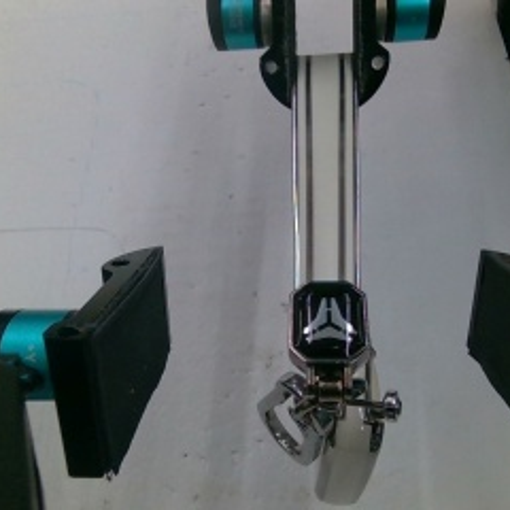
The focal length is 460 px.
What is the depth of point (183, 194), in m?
0.304
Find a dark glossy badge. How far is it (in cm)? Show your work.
Position in the image: (328, 338)
Endpoints: (294, 323), (364, 323)
Span in the image = 364 − 294 = 70 px
True span ≈ 1.5 cm
Depth = focal length × true span / span in the image = 460 × 1.5 / 70 = 9.9 cm
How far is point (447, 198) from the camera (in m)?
0.287
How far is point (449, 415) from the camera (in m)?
0.237
